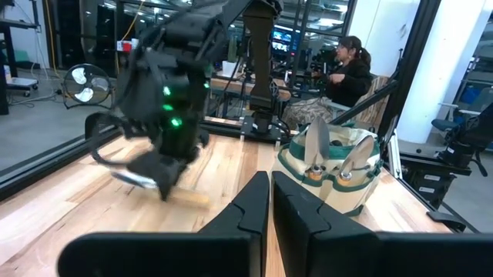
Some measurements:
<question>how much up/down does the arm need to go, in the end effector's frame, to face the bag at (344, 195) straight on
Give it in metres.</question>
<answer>Down by 0.151 meters</answer>
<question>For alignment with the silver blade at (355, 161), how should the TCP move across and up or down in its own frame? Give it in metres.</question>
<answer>Right by 0.145 meters / down by 0.096 meters</answer>
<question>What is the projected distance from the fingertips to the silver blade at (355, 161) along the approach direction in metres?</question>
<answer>0.234 meters</answer>
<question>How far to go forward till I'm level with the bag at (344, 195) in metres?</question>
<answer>0.232 meters</answer>
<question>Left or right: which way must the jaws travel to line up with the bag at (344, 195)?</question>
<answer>Right</answer>
